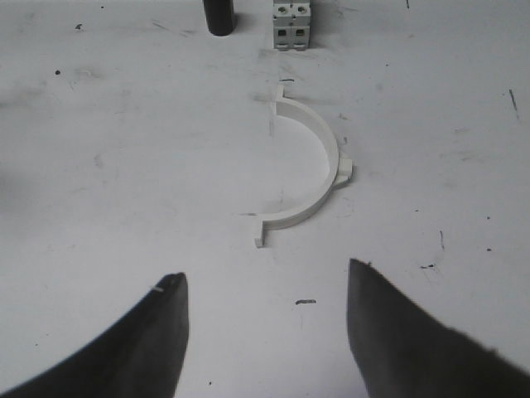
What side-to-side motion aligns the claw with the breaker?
2.2 centimeters to the right.
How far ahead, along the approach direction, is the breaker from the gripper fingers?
32.0 centimeters.
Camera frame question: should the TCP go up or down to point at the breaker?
Up.
